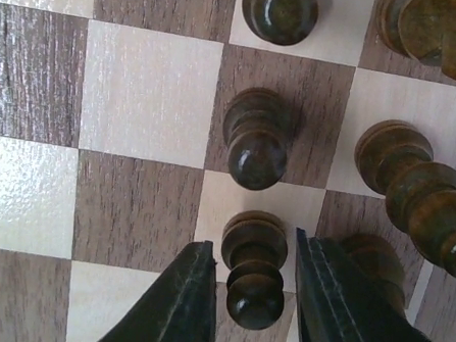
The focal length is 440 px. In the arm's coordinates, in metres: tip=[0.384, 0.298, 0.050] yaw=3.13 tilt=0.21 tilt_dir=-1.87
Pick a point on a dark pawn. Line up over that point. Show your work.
Dark pawn: at (255, 240)
Going straight down, the gripper lands at: (264, 264)
Offset right in the image ≈ -0.002 m
Offset up in the image ≈ 0.004 m
Image right, in the arm's axes = (cos(yaw), sin(yaw)) = (cos(3.13), sin(3.13)) = (-1.000, 0.012)
Image up, in the arm's axes = (-sin(yaw), cos(yaw)) = (-0.012, -1.000)
Move = offset right · image right + offset up · image up = -0.002 · (-1.000, 0.012) + 0.004 · (-0.012, -1.000) = (0.002, -0.004) m
New position = tip + move = (0.384, 0.298) + (0.002, -0.004) = (0.386, 0.294) m
Length of the move = √(0.002² + (-0.004)²) = 0.004 m
Already lined up (within 0.02 m)? 0.004 < 0.02, so yes
